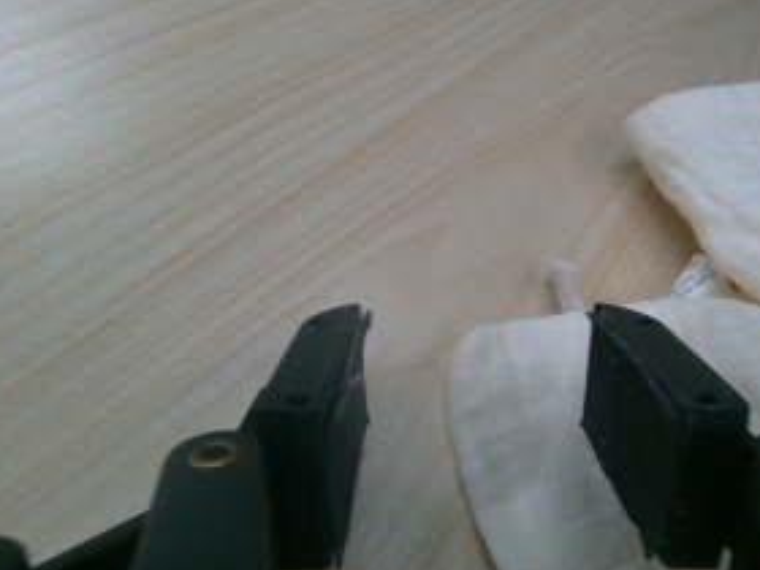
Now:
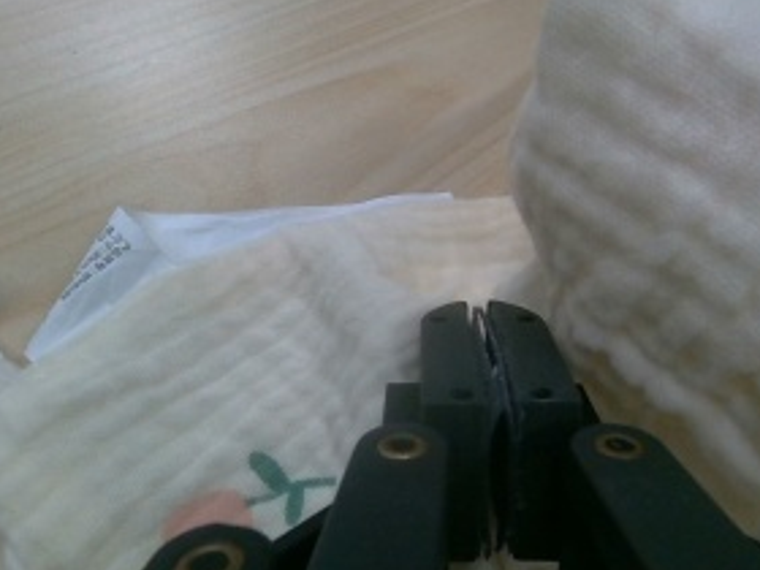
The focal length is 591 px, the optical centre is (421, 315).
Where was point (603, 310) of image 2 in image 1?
moved
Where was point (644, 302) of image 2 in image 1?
moved
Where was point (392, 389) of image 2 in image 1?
moved
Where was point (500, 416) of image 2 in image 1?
on the gripper
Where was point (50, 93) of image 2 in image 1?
out of view
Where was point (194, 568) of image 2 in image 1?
on the gripper
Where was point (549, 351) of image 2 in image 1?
on the gripper
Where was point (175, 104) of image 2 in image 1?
out of view
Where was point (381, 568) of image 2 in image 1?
on the gripper
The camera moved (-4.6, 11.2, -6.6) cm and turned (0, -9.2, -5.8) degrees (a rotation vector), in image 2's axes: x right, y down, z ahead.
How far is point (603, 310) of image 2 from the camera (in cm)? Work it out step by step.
Match in image 1: it moved, so can't triangulate
Estimated depth ≈ 8.9 cm
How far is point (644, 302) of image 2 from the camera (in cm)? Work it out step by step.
Match in image 1: it moved, so can't triangulate
Estimated depth ≈ 8.2 cm
